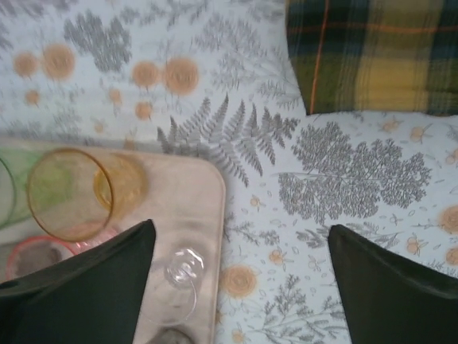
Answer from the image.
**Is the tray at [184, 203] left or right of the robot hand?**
Left.

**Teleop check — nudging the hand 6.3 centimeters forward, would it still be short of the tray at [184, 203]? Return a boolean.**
True

